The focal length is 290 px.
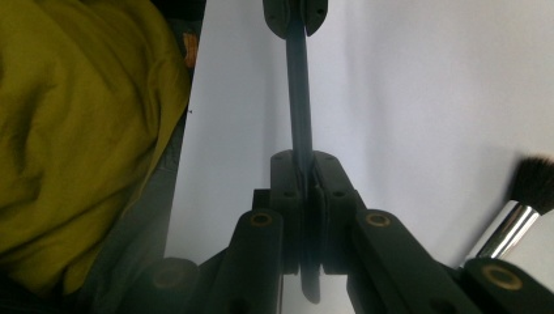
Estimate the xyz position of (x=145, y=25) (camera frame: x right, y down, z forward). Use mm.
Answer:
(-137, -137, 294)

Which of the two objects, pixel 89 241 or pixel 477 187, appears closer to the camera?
pixel 477 187

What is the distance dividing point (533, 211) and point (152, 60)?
322 millimetres

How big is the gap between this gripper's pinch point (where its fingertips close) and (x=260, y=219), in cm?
4.2

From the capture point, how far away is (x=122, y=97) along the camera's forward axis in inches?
10.10

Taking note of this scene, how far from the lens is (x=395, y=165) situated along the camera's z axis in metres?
0.17

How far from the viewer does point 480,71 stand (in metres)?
0.17

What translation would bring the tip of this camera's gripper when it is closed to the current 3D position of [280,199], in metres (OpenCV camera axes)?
(-0.008, 0.005, -0.033)

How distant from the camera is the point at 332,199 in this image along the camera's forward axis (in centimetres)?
7.6

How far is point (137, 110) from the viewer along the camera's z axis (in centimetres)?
26.5

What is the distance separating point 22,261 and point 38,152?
0.304 ft

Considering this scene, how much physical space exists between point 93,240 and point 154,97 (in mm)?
143

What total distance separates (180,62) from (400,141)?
0.744 ft

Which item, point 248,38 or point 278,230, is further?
point 248,38

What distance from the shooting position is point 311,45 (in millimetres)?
184

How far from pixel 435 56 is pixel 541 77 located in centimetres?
5.8

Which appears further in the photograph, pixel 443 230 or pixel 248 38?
pixel 248 38

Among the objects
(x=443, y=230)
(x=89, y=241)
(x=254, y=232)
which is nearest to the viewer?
(x=254, y=232)

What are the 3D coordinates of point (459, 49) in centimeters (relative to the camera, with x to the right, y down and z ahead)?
(11.1, -6.5, 17.1)

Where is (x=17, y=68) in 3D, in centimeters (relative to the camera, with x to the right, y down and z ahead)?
(-20.3, -6.9, 22.1)

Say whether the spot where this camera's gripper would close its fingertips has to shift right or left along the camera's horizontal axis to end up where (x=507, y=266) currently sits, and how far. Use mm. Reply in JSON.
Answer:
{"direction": "right", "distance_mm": 37}

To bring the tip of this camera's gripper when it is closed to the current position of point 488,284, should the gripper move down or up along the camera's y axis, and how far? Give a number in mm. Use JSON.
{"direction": "down", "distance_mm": 17}

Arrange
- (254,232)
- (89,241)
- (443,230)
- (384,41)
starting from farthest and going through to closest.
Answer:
(89,241) → (384,41) → (443,230) → (254,232)

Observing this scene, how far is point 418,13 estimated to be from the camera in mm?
178

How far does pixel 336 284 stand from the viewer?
0.528 feet

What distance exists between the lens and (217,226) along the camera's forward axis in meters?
0.17

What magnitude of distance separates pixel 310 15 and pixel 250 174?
10.6cm
